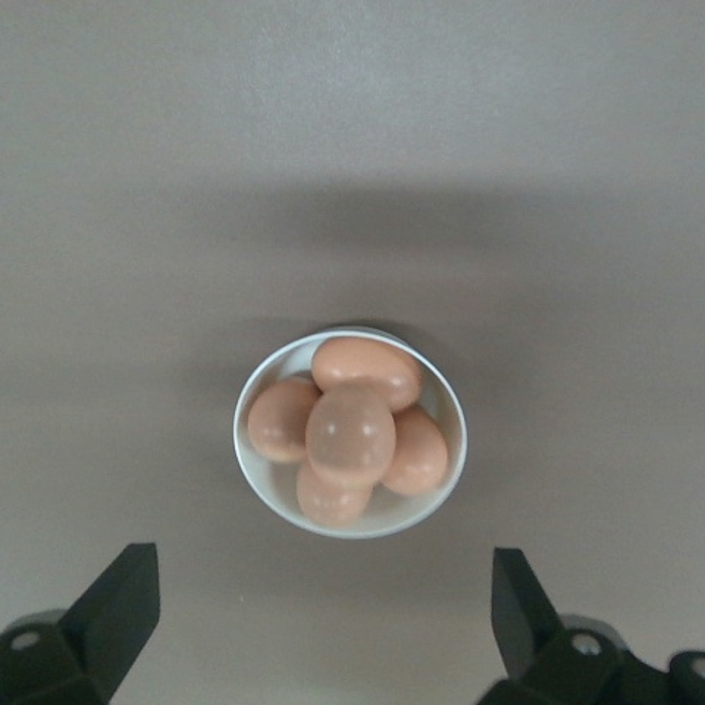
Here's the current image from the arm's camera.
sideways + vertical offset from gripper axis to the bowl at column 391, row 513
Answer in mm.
25mm right / 44mm down
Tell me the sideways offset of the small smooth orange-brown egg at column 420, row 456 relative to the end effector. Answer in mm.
39mm right
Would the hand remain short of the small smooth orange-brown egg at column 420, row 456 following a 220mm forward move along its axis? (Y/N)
N
